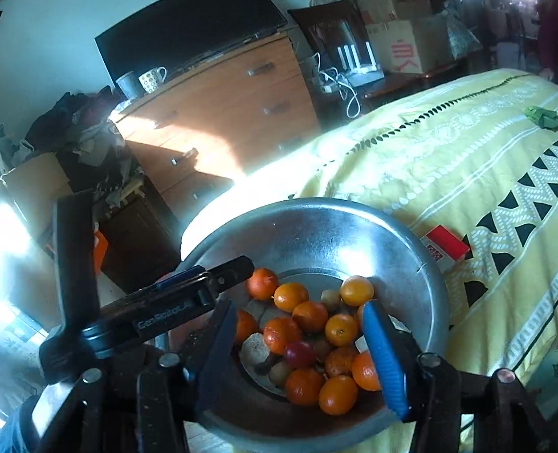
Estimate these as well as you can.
In camera coordinates, the large steel bowl at (x=389, y=235) has a depth of 284mm.
Relative to the camera, point (x=492, y=187) sits at a depth of 342mm.
Of point (x=316, y=9) and point (x=362, y=361), the camera is closer to point (x=362, y=361).
The distance between the camera and point (x=456, y=218) comes out to 331mm.
